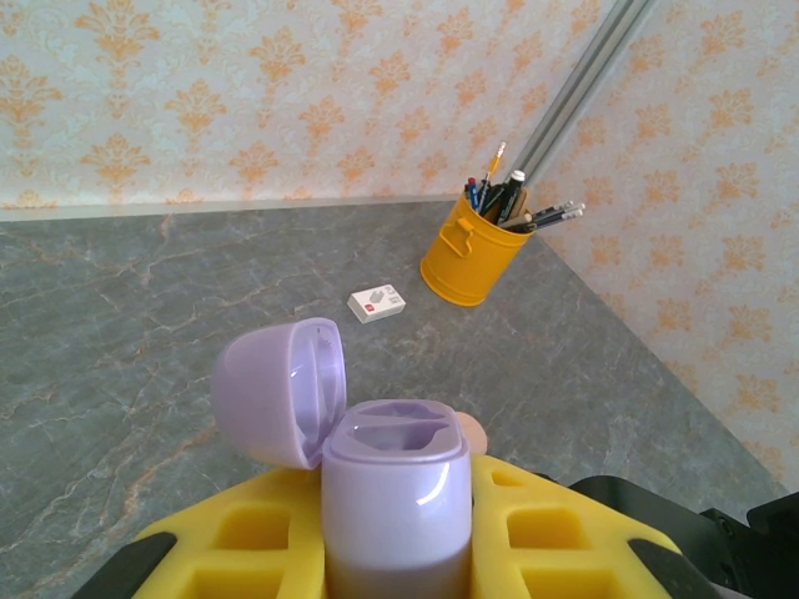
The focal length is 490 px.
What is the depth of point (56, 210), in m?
0.458
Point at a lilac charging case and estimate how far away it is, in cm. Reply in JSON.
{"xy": [392, 456], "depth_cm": 6.1}
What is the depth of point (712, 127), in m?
0.639
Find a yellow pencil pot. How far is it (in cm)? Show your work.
Position in the image: (470, 255)
Endpoints: (437, 236), (500, 273)
Span in pixels = √((500 − 437)² + (273 − 236)²) = 73 px
True span ≈ 8.5 cm
Depth = focal length × true span ÷ span in pixels = 490 × 8.5 ÷ 73 = 57.1 cm
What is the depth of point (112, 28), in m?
0.392
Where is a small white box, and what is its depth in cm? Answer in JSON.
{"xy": [372, 305], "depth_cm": 50.2}
